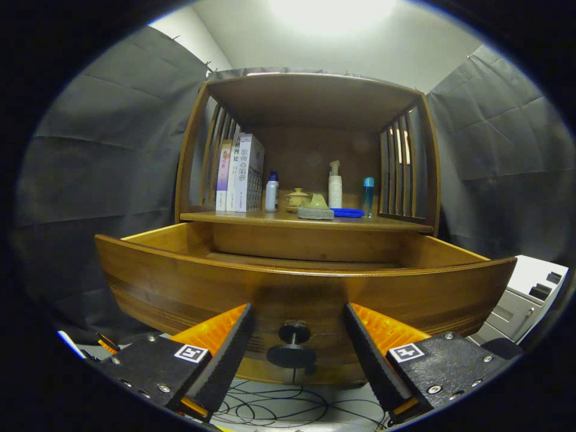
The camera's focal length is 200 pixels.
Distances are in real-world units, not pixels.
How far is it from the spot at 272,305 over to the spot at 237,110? The distance is about 63.1cm.
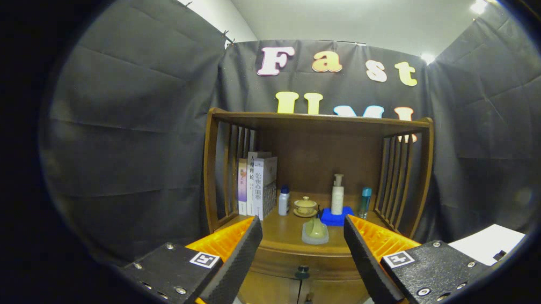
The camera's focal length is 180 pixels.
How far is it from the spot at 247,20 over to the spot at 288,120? The distance is about 294.2cm.
